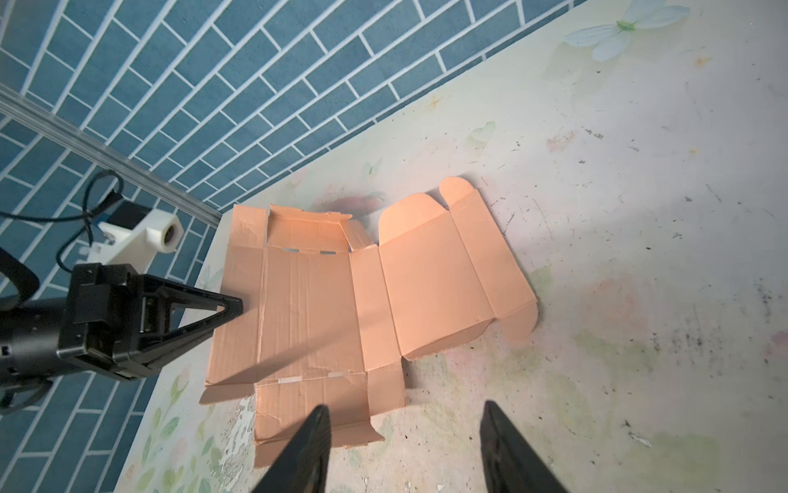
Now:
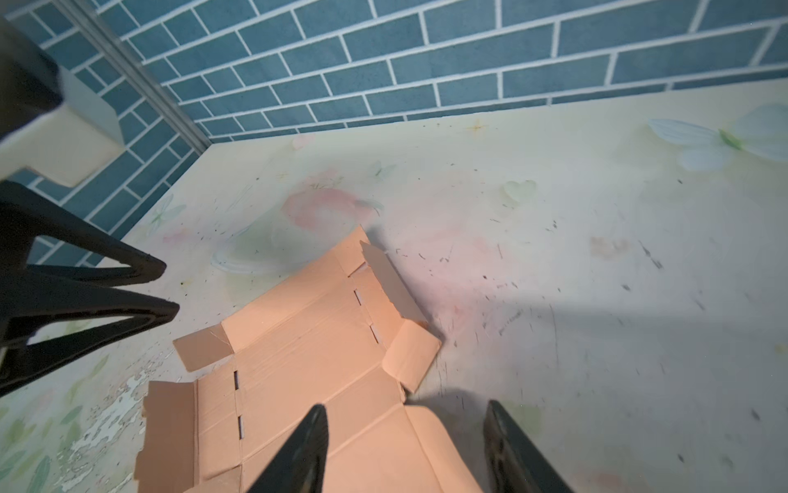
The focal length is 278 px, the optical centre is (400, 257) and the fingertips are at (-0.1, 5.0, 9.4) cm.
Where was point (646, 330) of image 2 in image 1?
[604, 182]
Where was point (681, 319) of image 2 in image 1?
[625, 165]
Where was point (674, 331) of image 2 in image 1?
[623, 174]
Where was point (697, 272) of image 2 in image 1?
[628, 128]
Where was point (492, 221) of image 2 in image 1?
[471, 163]
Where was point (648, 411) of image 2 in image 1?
[621, 232]
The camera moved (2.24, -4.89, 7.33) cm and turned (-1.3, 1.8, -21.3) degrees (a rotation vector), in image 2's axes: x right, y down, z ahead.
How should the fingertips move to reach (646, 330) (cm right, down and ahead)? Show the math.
Same point in image 1: (604, 182)
Lens distortion: small, but non-square pixels can throw off triangulation
Depth by eye ≈ 20.2 cm
Right of the camera ≈ 17.9 cm
Down from the camera ≈ 4.9 cm
From the fingertips = (right, down, depth) - fingertips = (17.9, 4.9, 20.2) - (-0.1, 5.0, 9.4) = (18.0, -0.1, 10.8) cm
Would closing now pinch that exact spot? no
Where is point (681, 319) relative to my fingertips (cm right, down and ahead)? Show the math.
Same point in image 1: (625, 165)
Lens distortion: small, but non-square pixels can throw off triangulation
Depth by eye ≈ 19.9 cm
Right of the camera ≈ 20.1 cm
Down from the camera ≈ 4.1 cm
From the fingertips = (right, down, depth) - fingertips = (20.1, 4.1, 19.9) - (-0.1, 5.0, 9.4) = (20.2, -0.9, 10.5) cm
Would closing now pinch that exact spot? no
